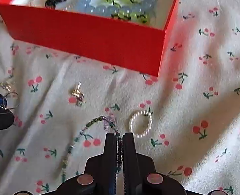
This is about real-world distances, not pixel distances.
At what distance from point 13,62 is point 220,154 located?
0.217 meters

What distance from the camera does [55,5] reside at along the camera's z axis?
18.3cm

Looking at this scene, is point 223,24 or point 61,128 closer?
point 61,128

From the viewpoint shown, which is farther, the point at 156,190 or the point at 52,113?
the point at 52,113

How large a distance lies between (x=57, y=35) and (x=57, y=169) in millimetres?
119

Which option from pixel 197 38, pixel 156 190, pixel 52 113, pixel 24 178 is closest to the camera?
pixel 156 190

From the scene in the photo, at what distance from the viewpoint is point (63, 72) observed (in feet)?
0.609

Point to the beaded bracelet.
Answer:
[89,124]

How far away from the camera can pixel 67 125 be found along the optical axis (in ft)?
0.548

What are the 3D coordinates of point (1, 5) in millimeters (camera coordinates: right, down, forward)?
(-121, -92, 168)

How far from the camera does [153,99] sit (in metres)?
0.170

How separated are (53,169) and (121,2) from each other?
160mm

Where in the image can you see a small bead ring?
(141, 124)

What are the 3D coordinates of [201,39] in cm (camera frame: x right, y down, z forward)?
(8.5, -6.0, 19.5)

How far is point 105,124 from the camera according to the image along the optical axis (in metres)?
0.166

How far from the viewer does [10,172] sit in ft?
0.478

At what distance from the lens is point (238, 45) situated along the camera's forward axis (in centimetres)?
18.9

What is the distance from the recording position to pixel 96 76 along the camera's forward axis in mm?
183

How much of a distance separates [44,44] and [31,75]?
0.038 meters
